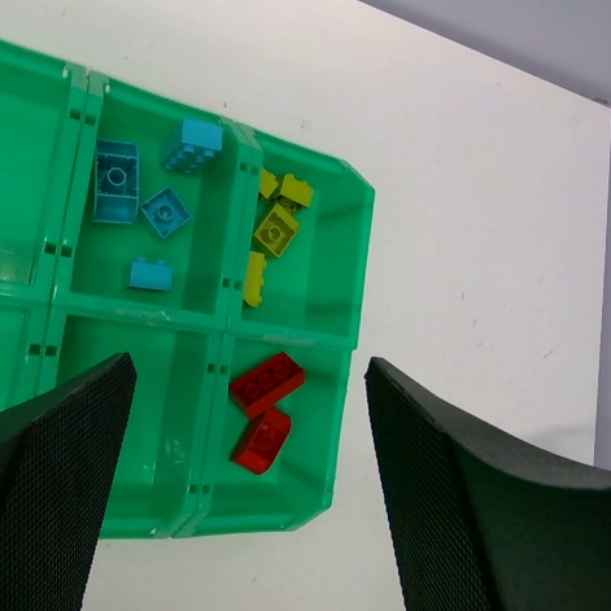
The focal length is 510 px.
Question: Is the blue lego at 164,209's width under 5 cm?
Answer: yes

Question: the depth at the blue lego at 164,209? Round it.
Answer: 17 in

